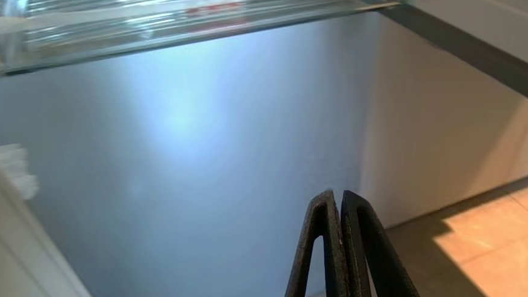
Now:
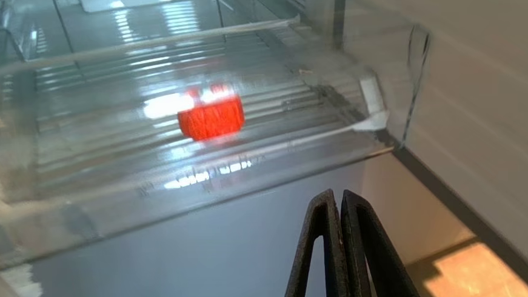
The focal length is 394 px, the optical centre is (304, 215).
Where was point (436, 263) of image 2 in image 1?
[446, 220]
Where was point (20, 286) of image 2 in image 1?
[15, 176]
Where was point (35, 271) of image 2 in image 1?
[30, 159]
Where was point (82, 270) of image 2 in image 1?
[79, 165]
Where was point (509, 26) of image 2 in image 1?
out of view
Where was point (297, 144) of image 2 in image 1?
out of view
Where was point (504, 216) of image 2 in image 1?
[519, 27]
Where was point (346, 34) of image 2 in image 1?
out of view
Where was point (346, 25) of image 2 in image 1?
out of view
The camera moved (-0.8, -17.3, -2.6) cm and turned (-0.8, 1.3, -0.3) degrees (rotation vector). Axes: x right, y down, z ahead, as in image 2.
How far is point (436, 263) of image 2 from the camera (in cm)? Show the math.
Match in image 1: (446, 220)
Lens distortion: small
Without the rotation = (446, 220) rotated by (0.8, -1.3, 0.3) degrees = (436, 215)
Parallax in y = 215 - 263 = -48 px
Pixels from centre = 215 - 215 = 0 px
Depth = (focal length × move down - pixels from centre × move ahead) / parallax = (394 × (-17.3) - 0 × (-2.6)) / (-48) = (-6816.2 - 0) / (-48) = -6816.2 / (-48) = 142.0 cm
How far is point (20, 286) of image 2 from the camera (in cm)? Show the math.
Match in image 1: (15, 176)
Lens distortion: small
Without the rotation = (15, 176) rotated by (0.8, -1.3, 0.3) degrees = (1, 168)
Parallax in y = 168 - 286 = -118 px
Pixels from centre = 168 - 215 = -47 px
Depth = (focal length × move down - pixels from centre × move ahead) / parallax = (394 × (-17.3) - (-47) × (-2.6)) / (-118) = (-6816.2 - 122.2) / (-118) = -6938.4 / (-118) = 58.8 cm
